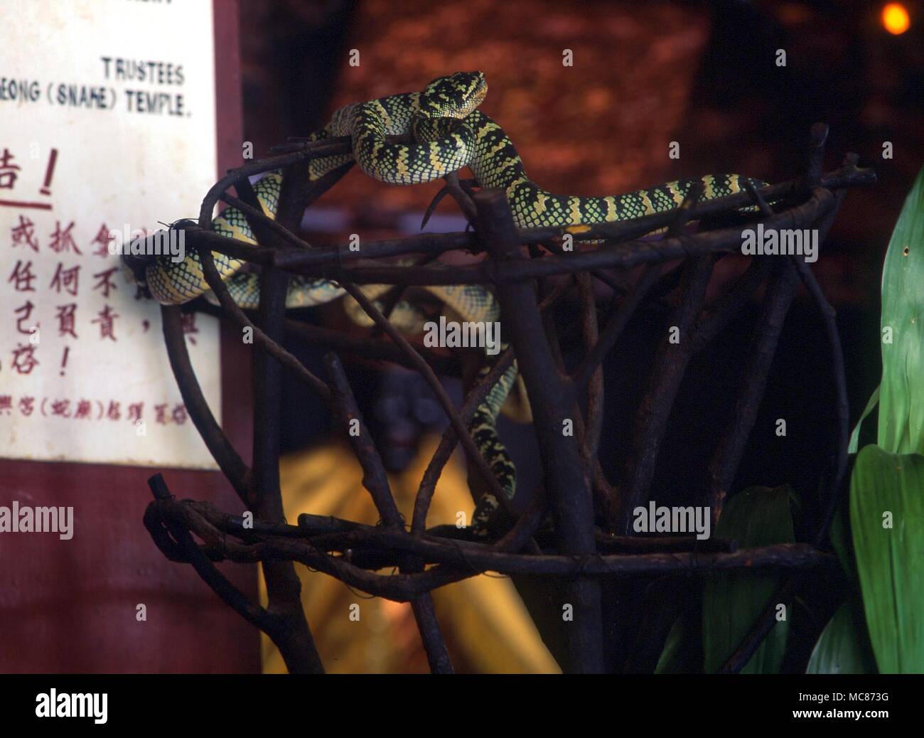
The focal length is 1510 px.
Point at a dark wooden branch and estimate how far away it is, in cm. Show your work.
Pixel: (548, 430)
Opposite edges: (496, 193), (600, 670)
Apparent size = sqrt((600 - 496)^2 + (670 - 193)^2) = 488 px
Real size ≈ 35.7 cm
Depth = focal length * real size / apparent size = 1510 * 35.7 / 488 = 110.5 cm
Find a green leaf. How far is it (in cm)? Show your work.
Pixel: (747, 587)
Opposite edges: (741, 672), (761, 488)
Apparent size = sqrt((761 - 741)^2 + (672 - 488)^2) = 185 px
Real size ≈ 14.9 cm
Depth = focal length * real size / apparent size = 1510 * 14.9 / 185 = 121.6 cm
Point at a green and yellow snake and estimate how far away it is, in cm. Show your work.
Pixel: (413, 165)
Opposite edges: (145, 271), (760, 183)
Apparent size = sqrt((760 - 145)^2 + (271 - 183)^2) = 621 px
Real size ≈ 57.9 cm
Depth = focal length * real size / apparent size = 1510 * 57.9 / 621 = 140.8 cm
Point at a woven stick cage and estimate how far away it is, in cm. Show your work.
Pixel: (549, 390)
Opposite edges: (150, 485), (837, 335)
Apparent size = sqrt((837 - 150)^2 + (485 - 335)^2) = 703 px
Real size ≈ 54.2 cm
Depth = focal length * real size / apparent size = 1510 * 54.2 / 703 = 116.4 cm
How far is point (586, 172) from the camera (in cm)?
177.4
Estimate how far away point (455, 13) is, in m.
1.73
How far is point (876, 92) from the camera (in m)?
1.66
